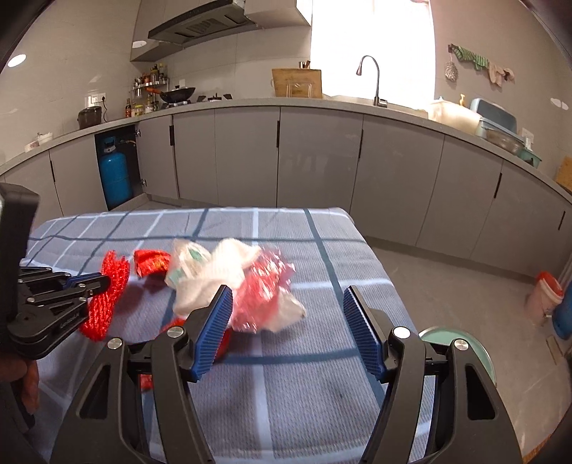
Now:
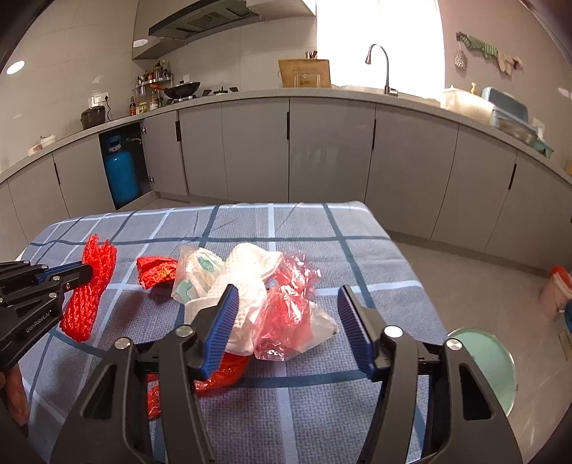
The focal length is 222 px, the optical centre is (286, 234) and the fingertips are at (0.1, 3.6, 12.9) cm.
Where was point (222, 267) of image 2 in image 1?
[209, 258]
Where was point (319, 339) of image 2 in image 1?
[288, 321]
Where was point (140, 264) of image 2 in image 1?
[137, 254]
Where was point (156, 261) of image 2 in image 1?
[152, 253]
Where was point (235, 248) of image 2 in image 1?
[220, 242]
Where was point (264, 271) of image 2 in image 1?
[244, 261]
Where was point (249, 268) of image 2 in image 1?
[231, 258]
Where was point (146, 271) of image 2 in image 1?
[142, 261]
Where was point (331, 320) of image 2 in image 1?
[300, 306]
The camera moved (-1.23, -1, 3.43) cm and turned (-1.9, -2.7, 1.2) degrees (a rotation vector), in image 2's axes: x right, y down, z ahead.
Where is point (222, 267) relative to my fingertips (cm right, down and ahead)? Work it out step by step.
Same point in image 1: (209, 258)
Lens distortion: small
Without the rotation = (209, 258) rotated by (1.9, 2.7, -1.2) degrees = (221, 252)
Disparity in y = 252 - 267 = -15 px
Pixels from centre = 252 - 234 = 18 px
Depth = (focal length * move down - pixels from centre * move ahead) / disparity = (222 * (-1) - 18 * 3.43) / (-15) = (-222 - 61.74) / (-15) = -283.74 / (-15) = 18.9 cm
Right of the camera ≈ -5.7 cm
Down from the camera ≈ 2.9 cm
From the fingertips = (right, down, depth) - fingertips = (-5.7, 2.9, 18.9) - (0.1, 3.6, 12.9) = (-5.8, -0.7, 6.0) cm
If I closed now, would that point be between the fingertips? no
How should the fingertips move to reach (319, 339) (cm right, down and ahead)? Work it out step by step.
Same point in image 1: (288, 321)
Lens distortion: too large to triangulate
Depth ≈ 15.8 cm
Right of the camera ≈ 2.5 cm
Down from the camera ≈ 8.2 cm
From the fingertips = (right, down, depth) - fingertips = (2.5, 8.2, 15.8) - (0.1, 3.6, 12.9) = (2.4, 4.6, 2.9) cm
If I closed now, would that point be between the fingertips? no
